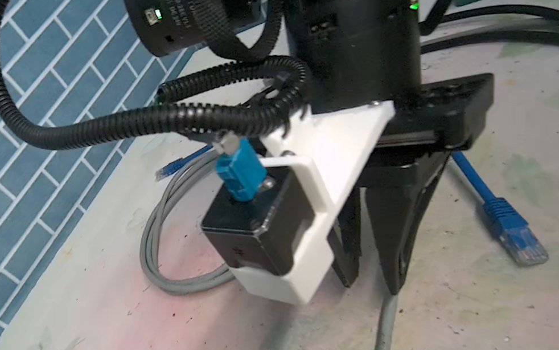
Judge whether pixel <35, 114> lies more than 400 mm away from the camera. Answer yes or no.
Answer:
yes
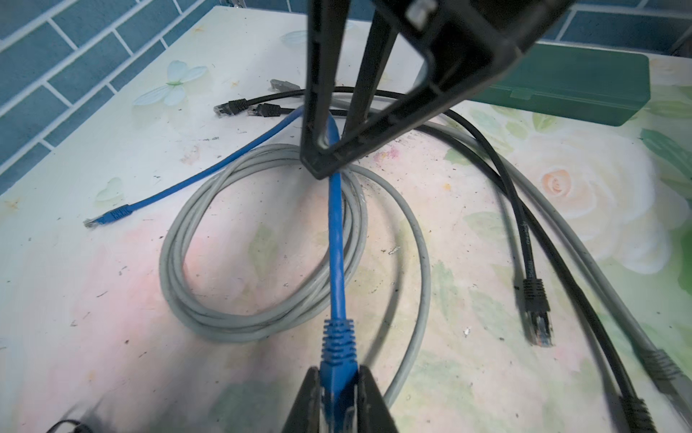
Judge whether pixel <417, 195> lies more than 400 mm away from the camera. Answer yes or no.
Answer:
no
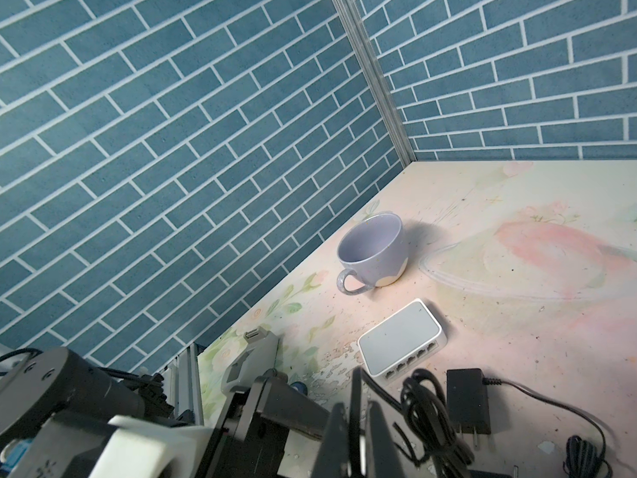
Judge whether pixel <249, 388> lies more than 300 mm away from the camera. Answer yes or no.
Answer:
no
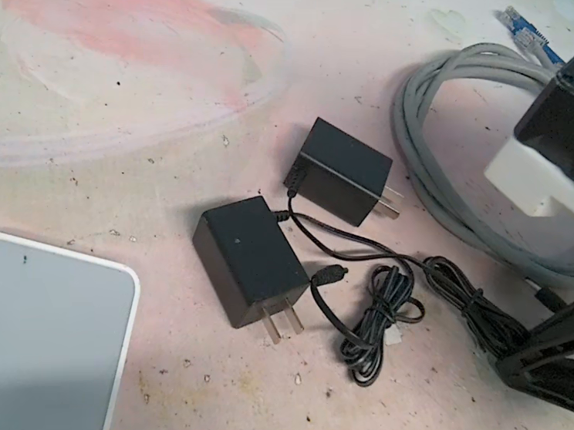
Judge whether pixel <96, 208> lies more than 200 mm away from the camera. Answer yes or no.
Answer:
yes
